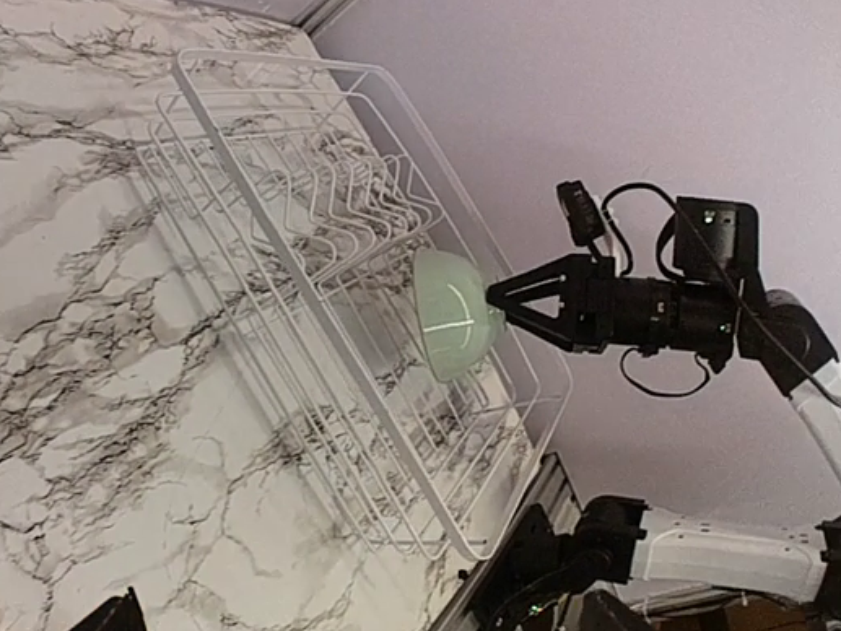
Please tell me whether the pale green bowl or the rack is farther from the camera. Between the pale green bowl and the rack, the greater distance from the camera belongs to the rack.
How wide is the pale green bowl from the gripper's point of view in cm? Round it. Measured across, the pale green bowl comes to 6 centimetres.
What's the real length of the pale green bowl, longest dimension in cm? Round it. The longest visible dimension of the pale green bowl is 10 centimetres.
